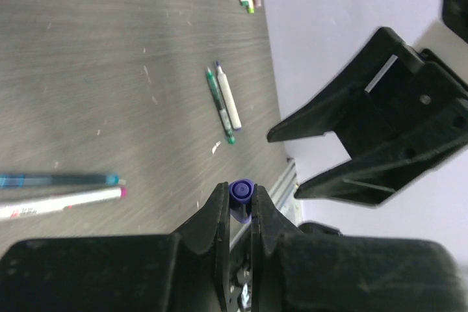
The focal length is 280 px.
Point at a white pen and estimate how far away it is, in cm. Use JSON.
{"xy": [221, 76], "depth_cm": 41.2}
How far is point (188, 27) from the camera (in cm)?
35.5
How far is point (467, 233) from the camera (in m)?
0.604
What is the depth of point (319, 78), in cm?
61.0
